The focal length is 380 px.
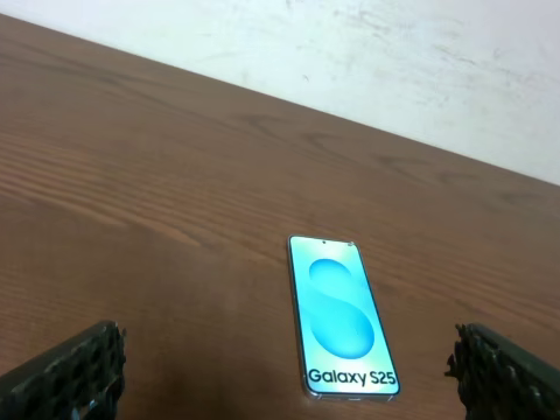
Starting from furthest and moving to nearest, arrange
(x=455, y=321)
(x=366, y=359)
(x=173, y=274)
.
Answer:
1. (x=455, y=321)
2. (x=173, y=274)
3. (x=366, y=359)

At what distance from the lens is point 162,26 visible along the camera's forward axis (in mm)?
550

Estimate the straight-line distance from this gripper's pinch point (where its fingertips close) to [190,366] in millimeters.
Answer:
166

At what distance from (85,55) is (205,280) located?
41.4 centimetres

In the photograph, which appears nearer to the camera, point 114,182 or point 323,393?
point 323,393

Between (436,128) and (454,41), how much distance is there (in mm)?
134

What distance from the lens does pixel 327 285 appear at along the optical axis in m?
0.312

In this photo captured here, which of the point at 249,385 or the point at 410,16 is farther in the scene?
the point at 410,16

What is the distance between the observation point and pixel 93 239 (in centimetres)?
29.1

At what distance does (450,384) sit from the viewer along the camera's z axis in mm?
279

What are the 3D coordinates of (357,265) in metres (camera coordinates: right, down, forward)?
(0.070, 0.050, 0.339)

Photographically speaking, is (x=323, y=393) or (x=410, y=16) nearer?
(x=323, y=393)

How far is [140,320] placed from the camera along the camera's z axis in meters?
0.252

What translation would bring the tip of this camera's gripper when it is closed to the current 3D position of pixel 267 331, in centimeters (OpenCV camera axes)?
(-1.0, 5.3, 17.6)

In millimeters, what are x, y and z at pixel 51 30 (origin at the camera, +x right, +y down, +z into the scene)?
(-331, -260, 553)

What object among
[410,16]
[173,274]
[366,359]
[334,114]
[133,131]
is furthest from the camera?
[334,114]

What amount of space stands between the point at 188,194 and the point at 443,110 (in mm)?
445

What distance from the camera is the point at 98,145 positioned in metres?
0.381

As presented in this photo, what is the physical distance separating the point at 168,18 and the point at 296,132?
24.9cm

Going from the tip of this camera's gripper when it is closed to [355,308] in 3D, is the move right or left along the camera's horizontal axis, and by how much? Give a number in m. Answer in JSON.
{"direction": "right", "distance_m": 0.059}

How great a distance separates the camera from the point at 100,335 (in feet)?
0.289

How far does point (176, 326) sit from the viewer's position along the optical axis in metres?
0.255

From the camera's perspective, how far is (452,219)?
46.3 centimetres

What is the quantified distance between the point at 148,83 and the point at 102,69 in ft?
0.205

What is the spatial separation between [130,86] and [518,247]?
0.530m

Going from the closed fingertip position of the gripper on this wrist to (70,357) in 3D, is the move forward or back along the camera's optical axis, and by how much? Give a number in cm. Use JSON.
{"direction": "back", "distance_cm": 2.0}

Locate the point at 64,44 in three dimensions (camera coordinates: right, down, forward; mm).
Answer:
(-300, -230, 532)
